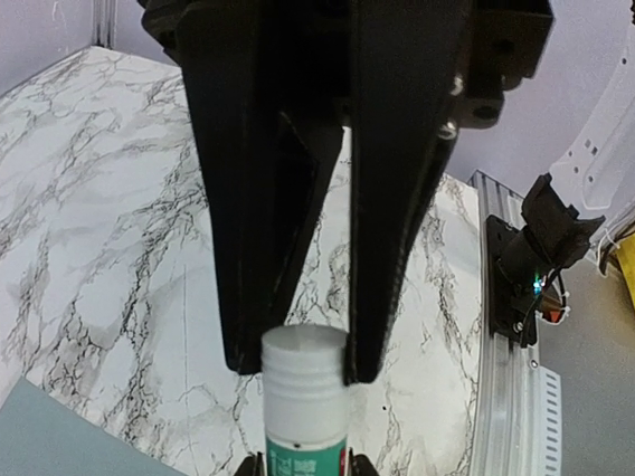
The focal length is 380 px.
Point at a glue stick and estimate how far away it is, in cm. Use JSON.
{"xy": [302, 360], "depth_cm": 7.1}
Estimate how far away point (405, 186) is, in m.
0.061
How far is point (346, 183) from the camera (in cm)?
44.0
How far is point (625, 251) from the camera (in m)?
0.540
